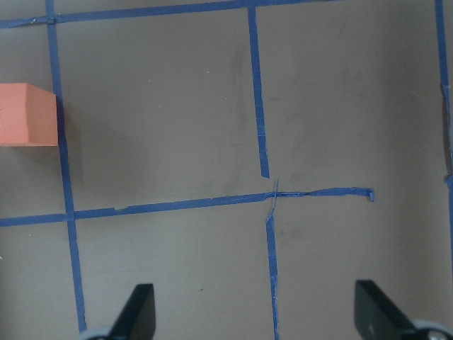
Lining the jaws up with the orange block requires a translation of 222 mm to the left and 105 mm up.
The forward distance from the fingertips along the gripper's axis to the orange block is 190 mm.
